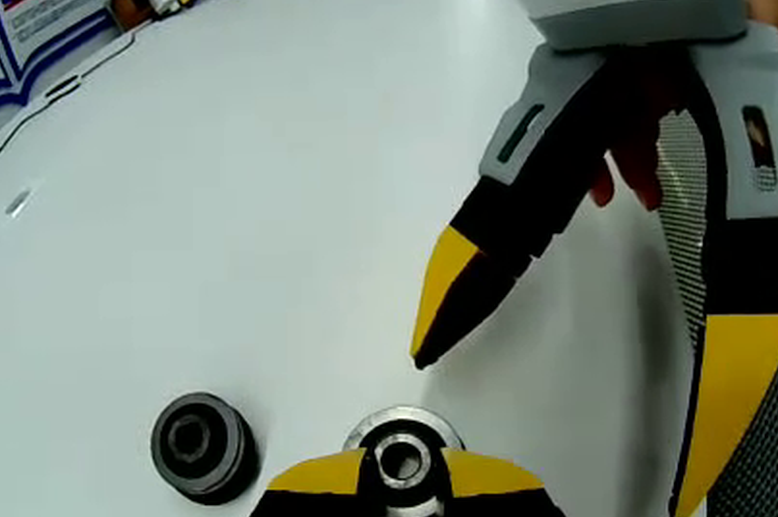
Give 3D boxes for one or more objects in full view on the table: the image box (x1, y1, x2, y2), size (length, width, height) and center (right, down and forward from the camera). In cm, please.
- black cylindrical part: [151, 394, 261, 505], [4.1, 4.0, 2.2], [-7.0, 7.5, 13.6] cm

